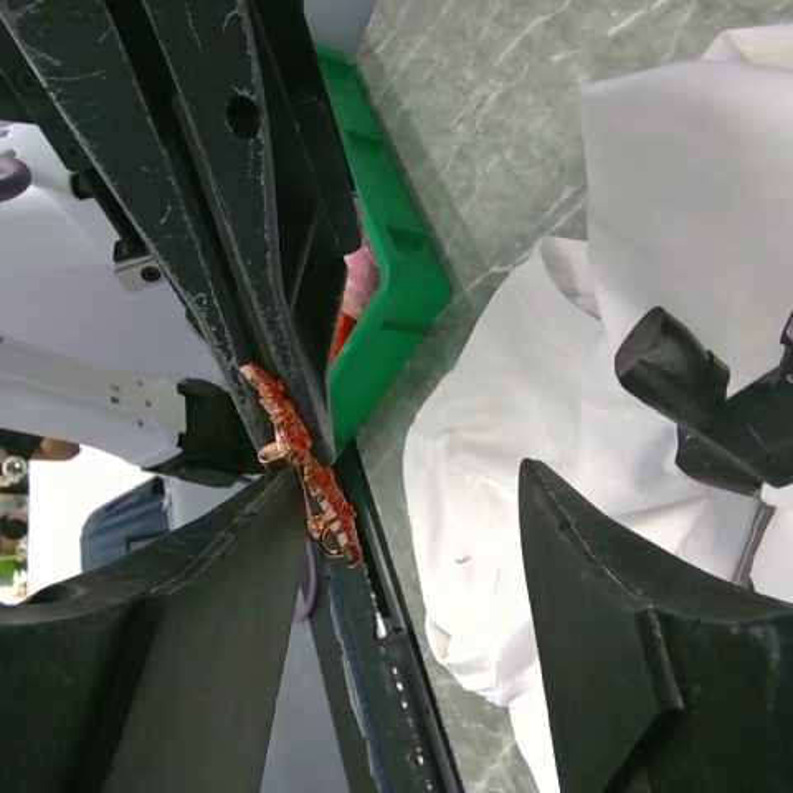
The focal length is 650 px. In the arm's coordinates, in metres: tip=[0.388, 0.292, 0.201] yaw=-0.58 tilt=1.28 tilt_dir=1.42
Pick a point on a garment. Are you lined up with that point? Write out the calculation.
Garment: pixel (740, 174)
Spot straight below the gripper: (758, 488)
Error right in the image ~ 0.040 m (measured in the arm's xy plane; from this camera angle, the point appears left of the landing spot)
Error up in the image ~ 0.083 m
Image right, in the arm's axes = (cos(yaw), sin(yaw)) = (cos(-0.58), sin(-0.58)) = (0.836, -0.548)
Image up, in the arm's axes = (-sin(yaw), cos(yaw)) = (0.548, 0.836)
Move = error right * image right + error up * image up = 0.040 * (0.836, -0.548) + 0.083 * (0.548, 0.836) = (0.079, 0.047) m
Target = tip + move = (0.388, 0.292) + (0.079, 0.047) = (0.467, 0.339) m
Length of the move = sqrt(0.079**2 + 0.047**2) = 0.092 m
Lined up (within 0.02 m)? 0.092 >= 0.02, so no
